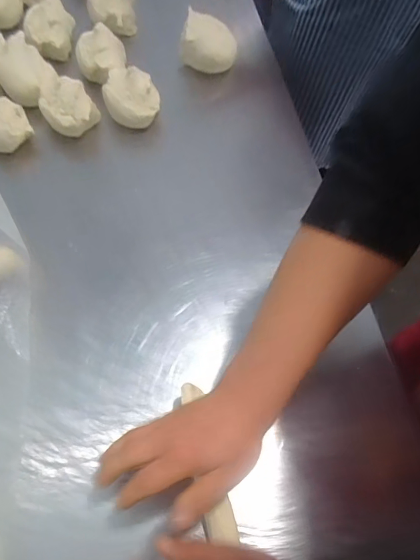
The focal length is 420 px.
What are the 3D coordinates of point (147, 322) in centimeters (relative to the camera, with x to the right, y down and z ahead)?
(-8.0, 6.1, 50.0)

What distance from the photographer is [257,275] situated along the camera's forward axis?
542 millimetres

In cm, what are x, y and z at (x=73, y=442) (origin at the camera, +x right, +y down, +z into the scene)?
(-15.2, 18.2, 41.3)

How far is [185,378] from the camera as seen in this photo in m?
0.463

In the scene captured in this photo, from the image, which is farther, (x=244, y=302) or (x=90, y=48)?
(x=90, y=48)

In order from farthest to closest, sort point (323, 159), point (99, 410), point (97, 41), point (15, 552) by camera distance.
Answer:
point (323, 159)
point (97, 41)
point (99, 410)
point (15, 552)

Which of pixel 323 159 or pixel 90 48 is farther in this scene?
pixel 323 159

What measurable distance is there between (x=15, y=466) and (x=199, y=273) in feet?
1.034

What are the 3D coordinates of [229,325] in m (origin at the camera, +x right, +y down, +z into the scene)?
(0.019, 0.065, 0.504)

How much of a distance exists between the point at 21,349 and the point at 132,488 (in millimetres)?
226

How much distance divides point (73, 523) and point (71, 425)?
10.5 cm

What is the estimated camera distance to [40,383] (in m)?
0.444

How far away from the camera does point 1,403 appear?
1.390ft

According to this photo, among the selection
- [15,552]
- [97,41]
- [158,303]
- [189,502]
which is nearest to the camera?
[189,502]

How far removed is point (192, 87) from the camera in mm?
776

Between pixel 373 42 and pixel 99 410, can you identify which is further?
pixel 373 42

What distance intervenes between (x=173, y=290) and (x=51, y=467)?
0.832 feet

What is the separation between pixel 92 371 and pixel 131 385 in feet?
0.162

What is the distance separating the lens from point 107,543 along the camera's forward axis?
0.360 metres

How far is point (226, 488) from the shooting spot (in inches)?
12.09

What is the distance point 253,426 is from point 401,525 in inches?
12.51

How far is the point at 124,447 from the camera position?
347 mm

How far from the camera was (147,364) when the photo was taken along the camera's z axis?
0.473 m
